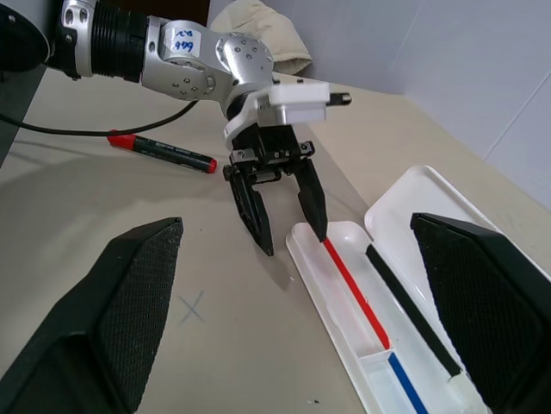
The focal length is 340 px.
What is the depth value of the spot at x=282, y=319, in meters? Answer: 0.264m
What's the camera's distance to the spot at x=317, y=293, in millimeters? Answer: 282mm
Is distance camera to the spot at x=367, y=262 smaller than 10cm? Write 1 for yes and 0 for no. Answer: 0
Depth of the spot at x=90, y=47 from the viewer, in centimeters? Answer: 25.8cm
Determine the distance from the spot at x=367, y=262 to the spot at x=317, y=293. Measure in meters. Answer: 0.082m
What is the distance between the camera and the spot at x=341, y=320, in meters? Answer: 0.281m
